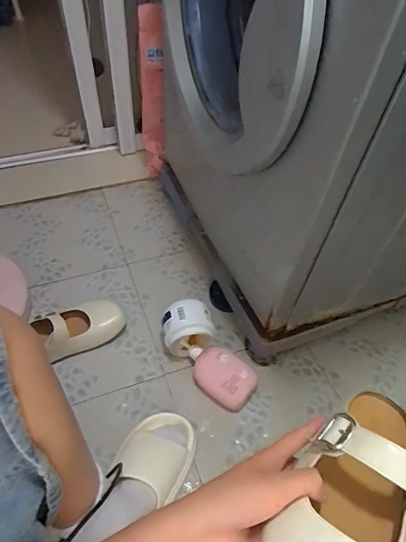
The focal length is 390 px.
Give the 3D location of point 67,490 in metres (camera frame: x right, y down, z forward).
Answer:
(-0.138, 0.223, 0.399)

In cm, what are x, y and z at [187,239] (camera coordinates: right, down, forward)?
(-3.9, -8.0, 100.2)

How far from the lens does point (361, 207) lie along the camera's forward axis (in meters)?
0.508

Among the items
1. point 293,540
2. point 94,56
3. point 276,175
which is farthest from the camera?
point 94,56

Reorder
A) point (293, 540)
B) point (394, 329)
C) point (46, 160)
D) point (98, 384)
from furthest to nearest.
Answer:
point (46, 160)
point (394, 329)
point (98, 384)
point (293, 540)

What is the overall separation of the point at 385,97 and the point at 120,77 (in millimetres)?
923

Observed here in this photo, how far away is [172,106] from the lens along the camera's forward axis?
3.359 ft

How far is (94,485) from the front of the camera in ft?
1.460

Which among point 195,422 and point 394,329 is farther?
point 394,329

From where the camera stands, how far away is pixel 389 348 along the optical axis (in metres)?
0.839

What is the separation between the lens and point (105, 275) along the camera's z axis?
93.5 centimetres

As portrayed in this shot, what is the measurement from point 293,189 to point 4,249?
0.749 meters

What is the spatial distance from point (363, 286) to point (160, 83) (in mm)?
680

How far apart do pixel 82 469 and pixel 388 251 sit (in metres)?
0.542

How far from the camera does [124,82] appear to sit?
3.704ft

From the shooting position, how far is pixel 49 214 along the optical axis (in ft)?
3.355

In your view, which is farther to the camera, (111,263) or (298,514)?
(111,263)

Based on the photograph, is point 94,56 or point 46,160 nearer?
point 94,56

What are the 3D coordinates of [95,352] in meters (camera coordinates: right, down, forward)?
(-0.218, 0.165, 0.797)

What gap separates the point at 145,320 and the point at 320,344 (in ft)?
1.260

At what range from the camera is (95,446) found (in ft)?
2.254

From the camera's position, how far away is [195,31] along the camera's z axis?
2.340 ft

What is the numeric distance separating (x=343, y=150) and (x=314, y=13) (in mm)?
132
